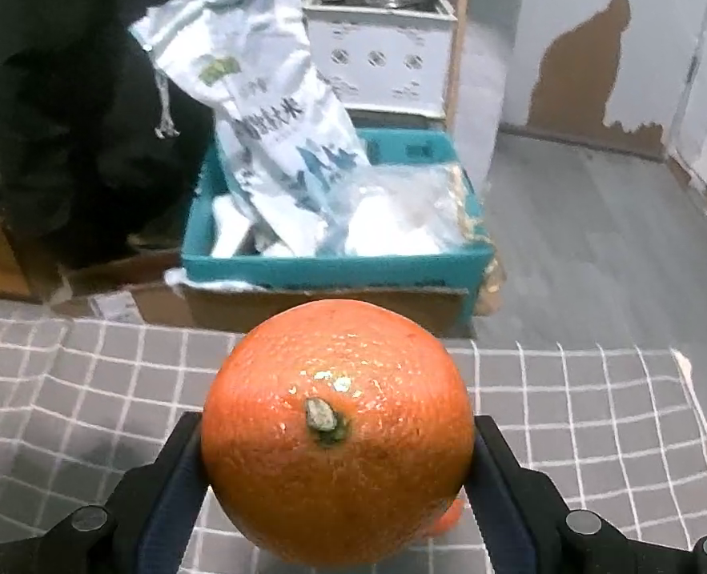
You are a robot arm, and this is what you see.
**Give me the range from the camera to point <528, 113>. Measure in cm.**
153.8

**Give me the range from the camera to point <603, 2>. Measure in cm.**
122.7

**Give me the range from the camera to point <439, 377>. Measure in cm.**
10.0

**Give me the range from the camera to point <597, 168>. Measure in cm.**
147.5

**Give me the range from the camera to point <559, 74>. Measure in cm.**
142.7

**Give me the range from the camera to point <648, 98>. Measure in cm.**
142.8

